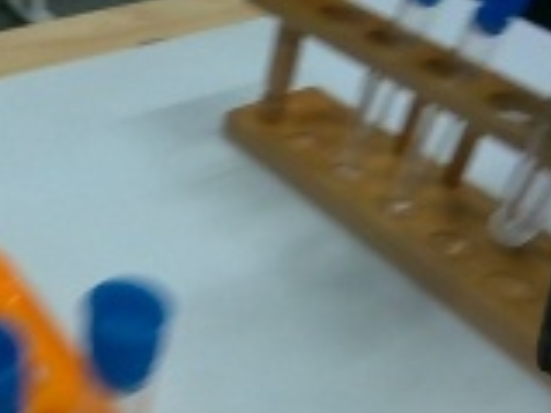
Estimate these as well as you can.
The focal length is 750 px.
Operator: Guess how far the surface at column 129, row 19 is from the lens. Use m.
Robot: It's 0.562 metres away.
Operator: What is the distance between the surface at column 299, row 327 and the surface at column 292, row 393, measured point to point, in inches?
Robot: That's roughly 1.3 inches.
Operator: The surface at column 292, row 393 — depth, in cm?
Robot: Close to 28.4 centimetres.
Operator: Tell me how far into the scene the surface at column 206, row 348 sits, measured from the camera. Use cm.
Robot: That's 29.1 centimetres.
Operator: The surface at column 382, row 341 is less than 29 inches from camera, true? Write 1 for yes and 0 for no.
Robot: 1
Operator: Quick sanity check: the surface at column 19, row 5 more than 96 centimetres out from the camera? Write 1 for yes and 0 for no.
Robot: 1
